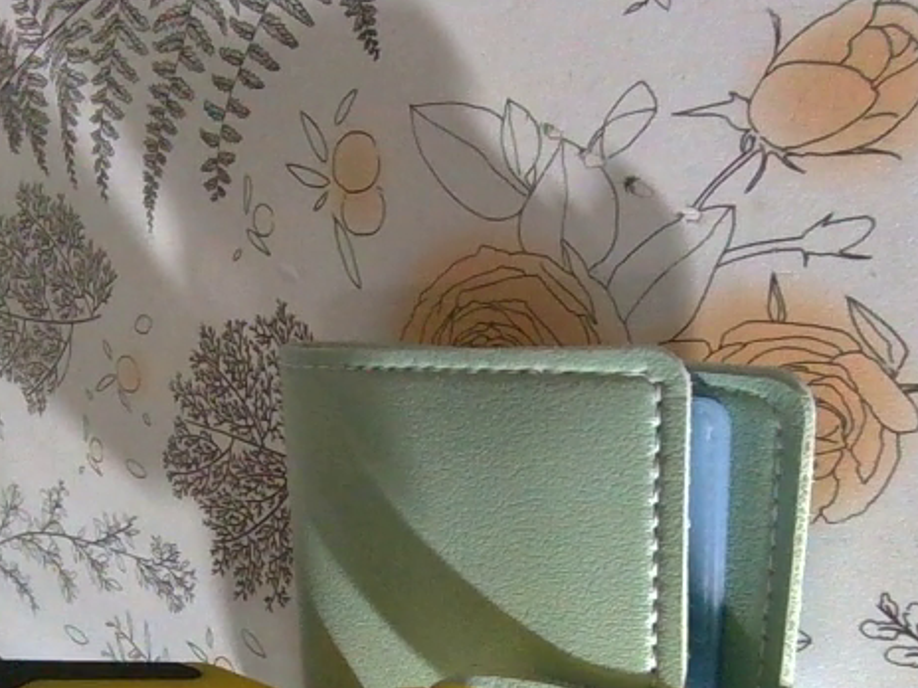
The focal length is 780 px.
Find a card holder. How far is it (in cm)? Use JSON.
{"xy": [489, 495], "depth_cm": 10.1}
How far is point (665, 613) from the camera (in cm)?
9.0
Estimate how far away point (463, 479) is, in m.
0.103
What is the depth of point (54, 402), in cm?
20.1
